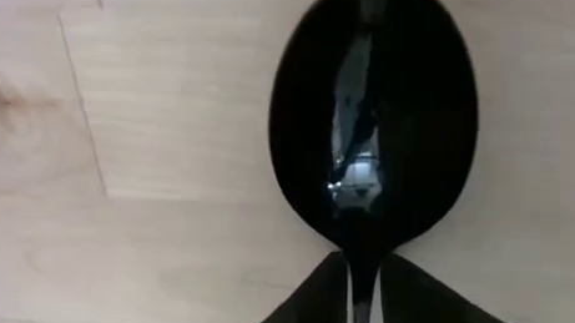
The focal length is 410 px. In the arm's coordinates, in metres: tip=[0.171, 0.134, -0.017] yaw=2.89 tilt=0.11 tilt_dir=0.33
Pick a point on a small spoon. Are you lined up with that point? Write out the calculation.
Small spoon: at (371, 134)
Spot straight below the gripper: (361, 266)
Error right in the picture ≈ 0.000 m
Error up in the picture ≈ 0.039 m
Picture right, in the arm's axes = (cos(yaw), sin(yaw)) = (cos(2.89), sin(2.89)) = (-0.969, 0.249)
Picture up, in the arm's axes = (-sin(yaw), cos(yaw)) = (-0.249, -0.969)
Move = error right · picture right + error up · picture up = 0.000 · (-0.969, 0.249) + 0.039 · (-0.249, -0.969) = (-0.010, -0.038) m
Goal = tip + move = (0.171, 0.134) + (-0.010, -0.038) = (0.161, 0.096) m
Length of the move = √((-0.010)² + (-0.038)²) = 0.039 m
Lined up (within 0.02 m)? 0.039 ≥ 0.02, so no
